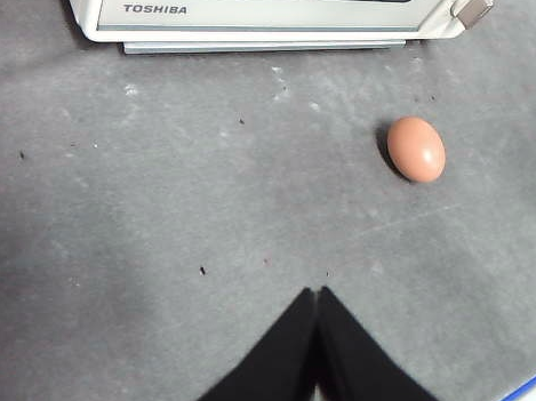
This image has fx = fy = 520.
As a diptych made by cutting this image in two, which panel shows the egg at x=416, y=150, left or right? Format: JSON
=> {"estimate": "right"}
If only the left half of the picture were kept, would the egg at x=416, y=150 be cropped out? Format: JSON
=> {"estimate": "yes"}
